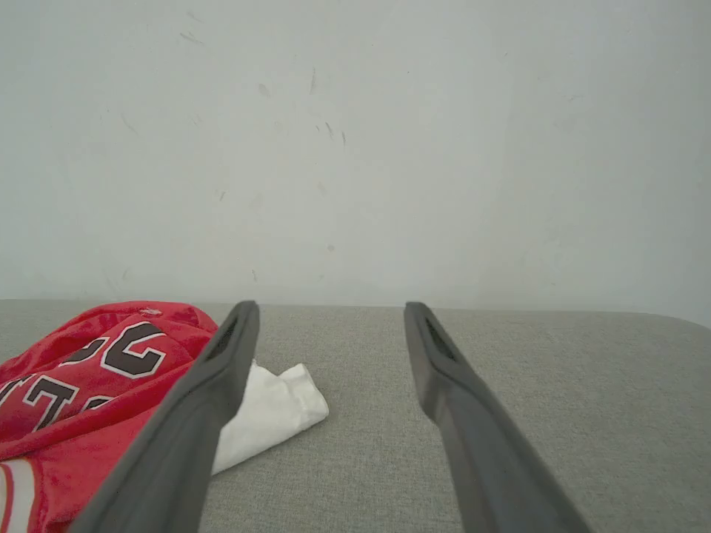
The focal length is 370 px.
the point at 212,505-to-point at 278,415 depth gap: 42 millimeters
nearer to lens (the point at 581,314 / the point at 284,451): the point at 284,451
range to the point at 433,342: 91 millimeters
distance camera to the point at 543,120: 458 millimeters
